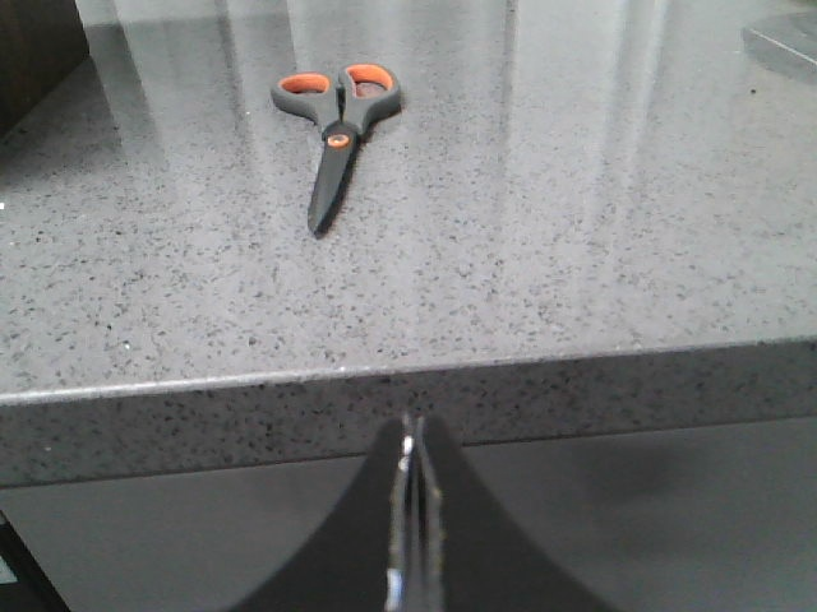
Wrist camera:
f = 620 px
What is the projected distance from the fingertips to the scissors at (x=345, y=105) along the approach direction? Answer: 28.1 cm
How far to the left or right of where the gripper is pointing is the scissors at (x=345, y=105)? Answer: left by 3.6 cm
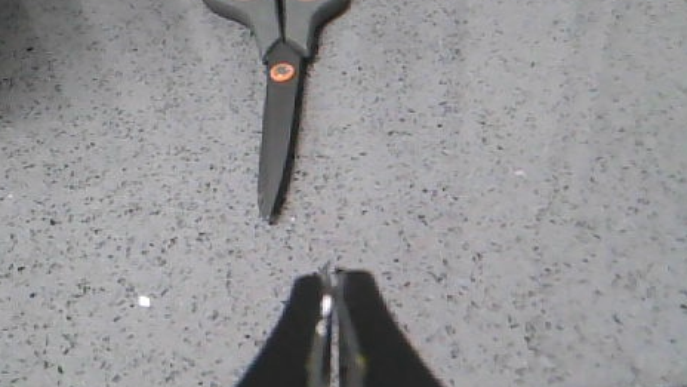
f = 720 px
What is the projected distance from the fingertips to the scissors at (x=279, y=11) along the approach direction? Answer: 26.7 cm
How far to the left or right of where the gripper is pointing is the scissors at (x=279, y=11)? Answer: left by 2.4 cm
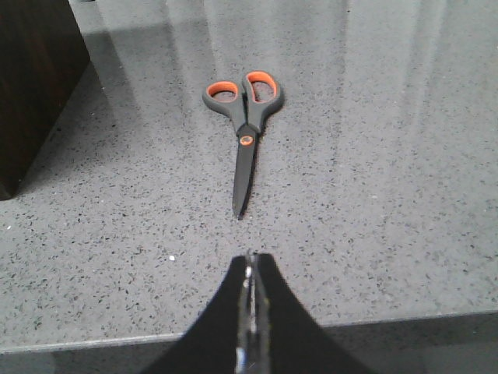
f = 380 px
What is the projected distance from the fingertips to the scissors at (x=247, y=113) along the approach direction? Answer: 25.3 cm
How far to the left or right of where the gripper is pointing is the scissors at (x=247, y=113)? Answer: left by 0.1 cm
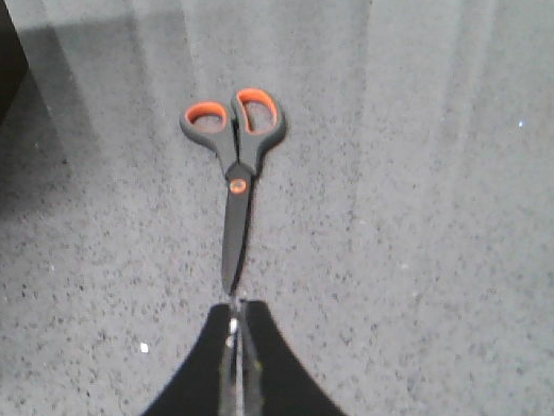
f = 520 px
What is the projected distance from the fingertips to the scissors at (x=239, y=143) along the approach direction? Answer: 26.4 cm
